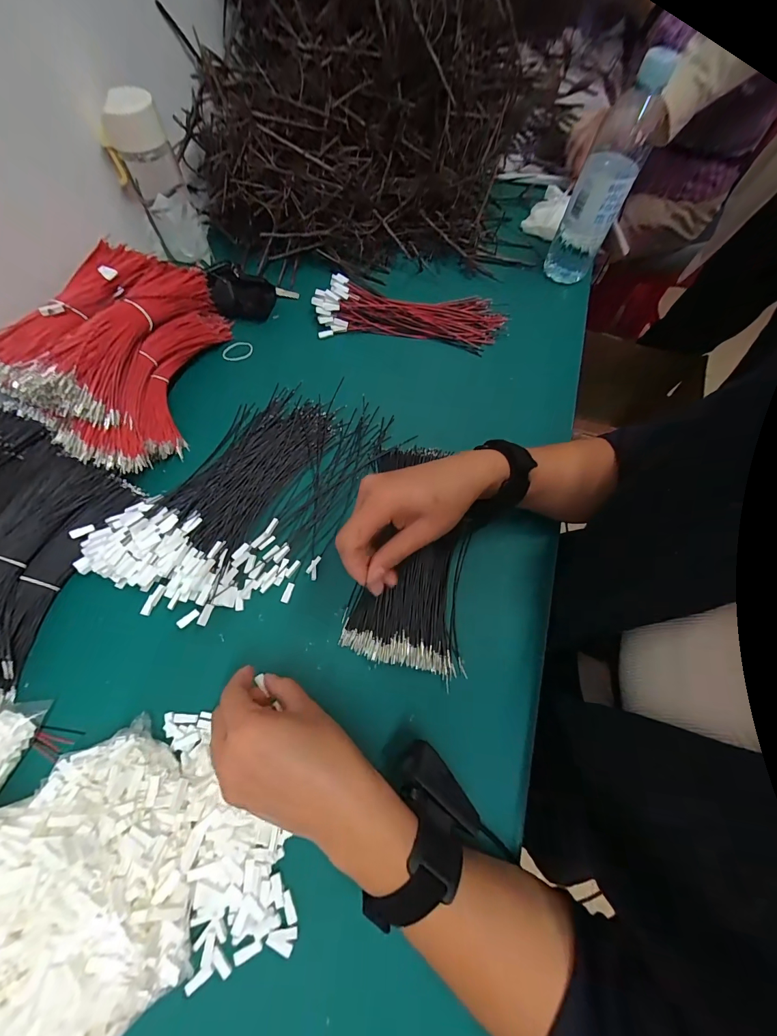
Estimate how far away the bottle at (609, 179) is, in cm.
48.0
